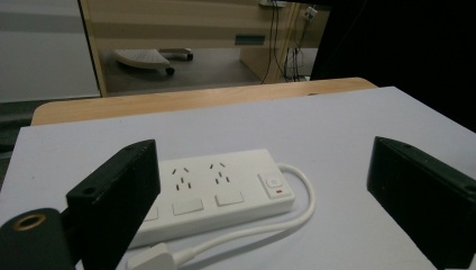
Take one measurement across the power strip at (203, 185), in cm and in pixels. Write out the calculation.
Actual size ≈ 8.9 cm
Endpoints: (197, 156), (213, 229)
Apparent size = √((213 - 197)² + (229 - 156)²) = 75 px
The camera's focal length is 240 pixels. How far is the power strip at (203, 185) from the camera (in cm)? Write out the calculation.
Distance = focal length × actual size / apparent size = 240 × 8.9 / 75 = 28.5 cm
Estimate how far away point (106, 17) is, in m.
1.191
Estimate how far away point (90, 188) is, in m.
0.065
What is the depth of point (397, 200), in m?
0.082
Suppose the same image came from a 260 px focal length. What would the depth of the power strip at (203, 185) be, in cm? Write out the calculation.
Distance = focal length × actual size / apparent size = 260 × 8.9 / 75 = 30.9 cm
